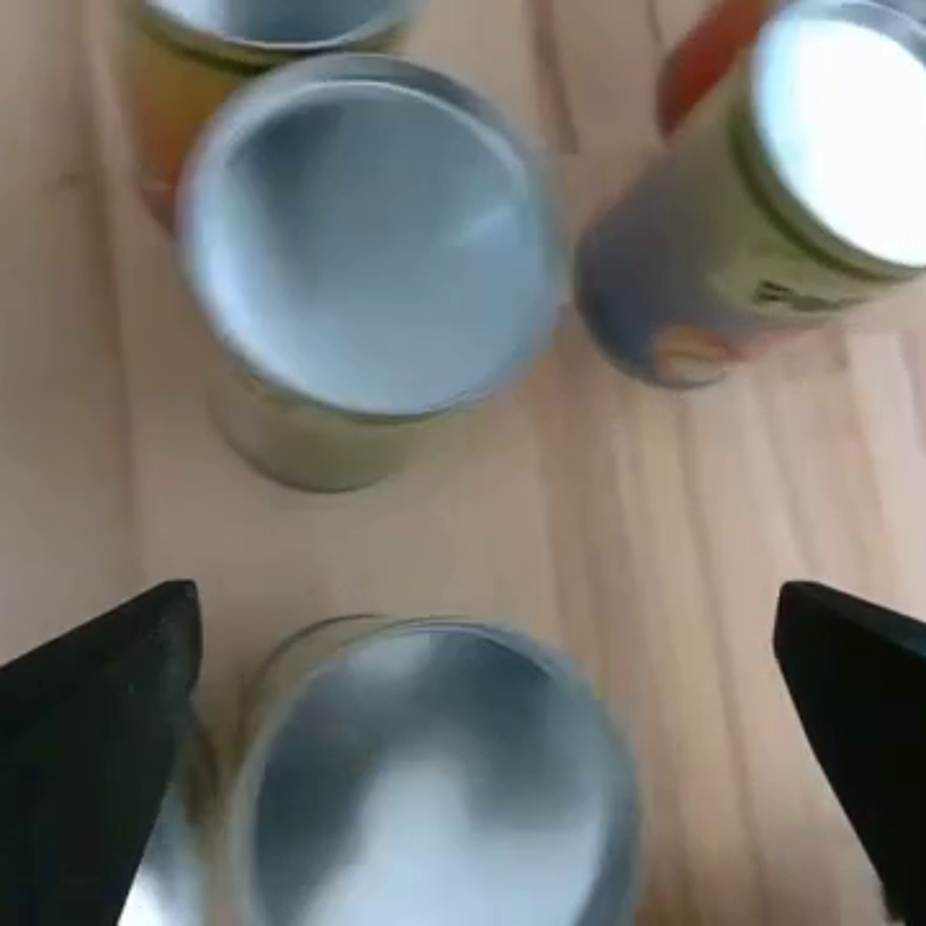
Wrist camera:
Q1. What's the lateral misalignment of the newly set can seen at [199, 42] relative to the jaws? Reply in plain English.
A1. The lateral move that lines the hand up with the newly set can seen at [199, 42] is 5.1 cm to the left.

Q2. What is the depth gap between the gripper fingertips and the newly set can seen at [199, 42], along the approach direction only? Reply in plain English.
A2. The approach-axis offset between the TCP and the newly set can seen at [199, 42] is 7.1 cm.

